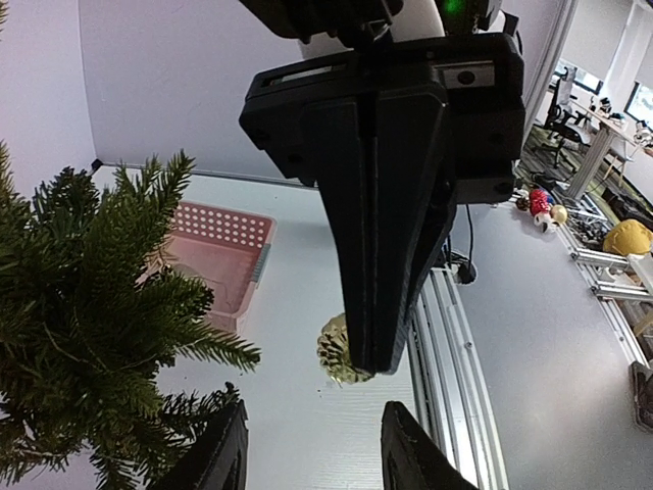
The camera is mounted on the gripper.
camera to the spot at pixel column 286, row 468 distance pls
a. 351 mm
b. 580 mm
a. 351 mm

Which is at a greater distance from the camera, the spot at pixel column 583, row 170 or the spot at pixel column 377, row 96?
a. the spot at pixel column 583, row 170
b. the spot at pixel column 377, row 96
a. the spot at pixel column 583, row 170

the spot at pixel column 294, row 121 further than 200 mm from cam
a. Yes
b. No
b. No

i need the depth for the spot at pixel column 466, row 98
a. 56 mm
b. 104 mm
b. 104 mm

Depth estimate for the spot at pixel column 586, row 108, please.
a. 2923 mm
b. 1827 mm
a. 2923 mm

